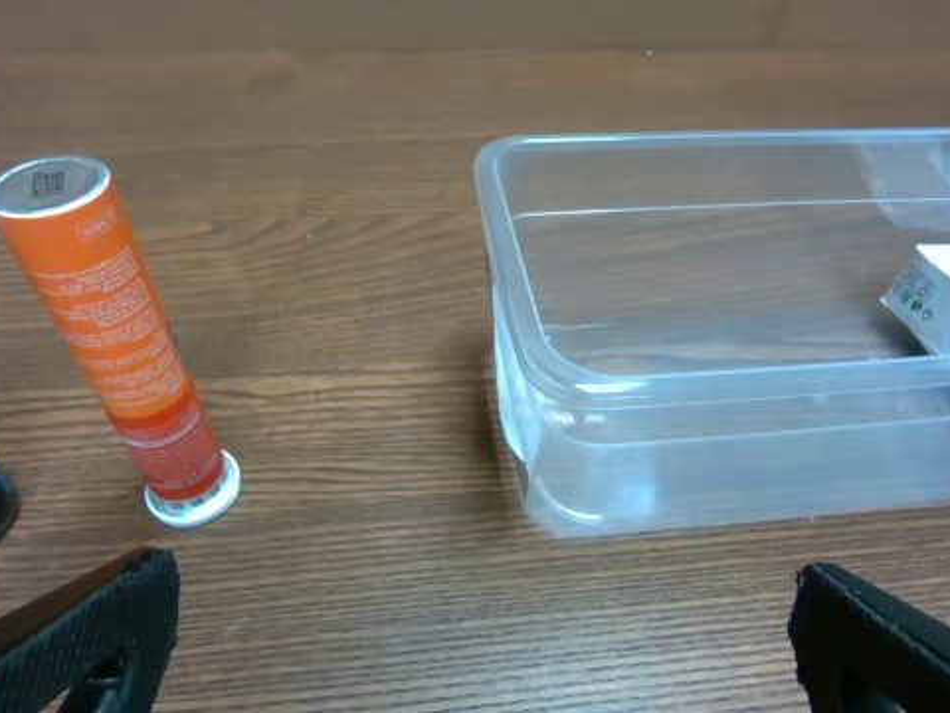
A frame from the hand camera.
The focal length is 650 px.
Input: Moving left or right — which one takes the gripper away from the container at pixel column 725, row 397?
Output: left
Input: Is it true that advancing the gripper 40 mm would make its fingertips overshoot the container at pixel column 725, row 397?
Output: no
